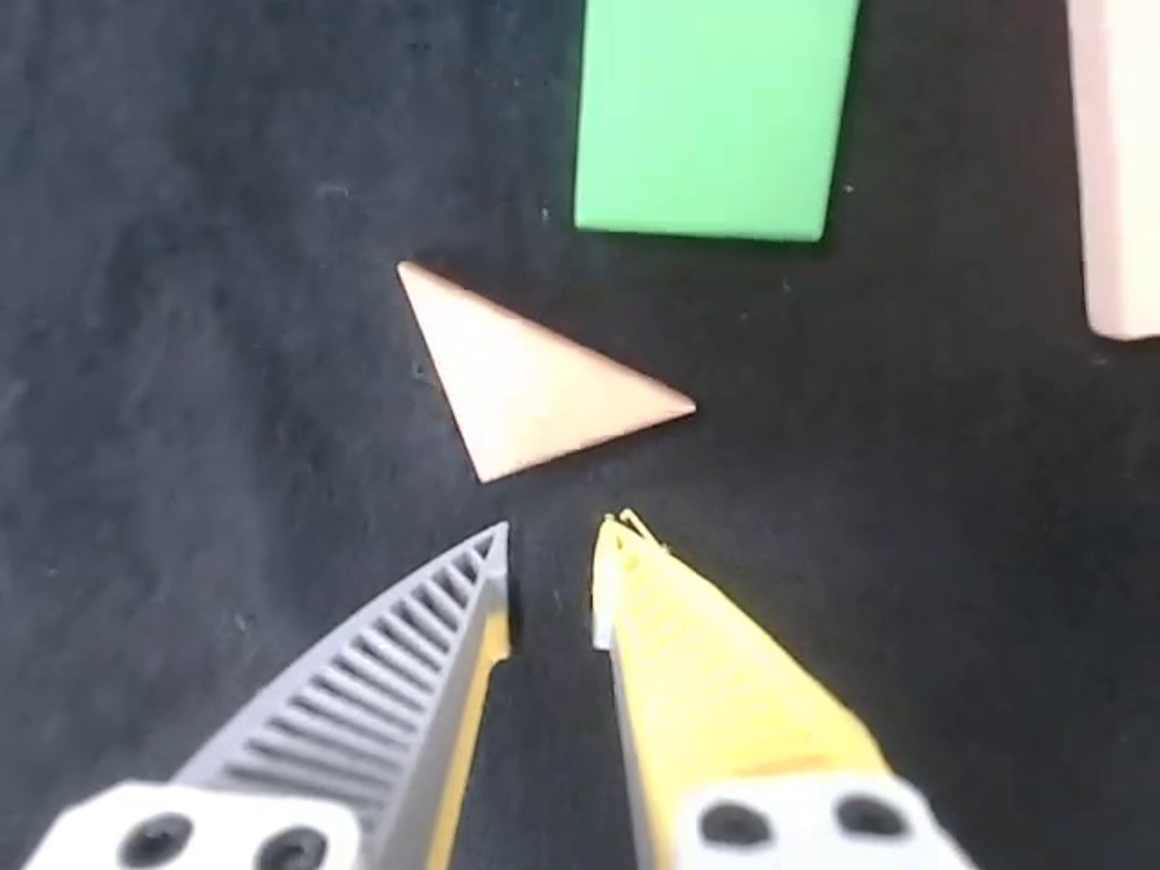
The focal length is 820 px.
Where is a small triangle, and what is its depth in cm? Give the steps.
Position in the image: (535, 385)
Edge pixels: (478, 479), (550, 331)
Size in the image = sqrt((550 - 478)**2 + (479 - 331)**2) = 165 px
Physical size ~ 2.7 cm
Distance = focal length * physical size / size in the image = 820 * 2.7 / 165 = 13.4 cm
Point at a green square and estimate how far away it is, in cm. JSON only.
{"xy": [711, 113], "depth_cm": 11.5}
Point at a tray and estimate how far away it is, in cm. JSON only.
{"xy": [1124, 164], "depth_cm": 12.0}
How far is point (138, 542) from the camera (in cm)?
14.4
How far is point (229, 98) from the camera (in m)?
0.123
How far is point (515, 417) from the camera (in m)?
0.131
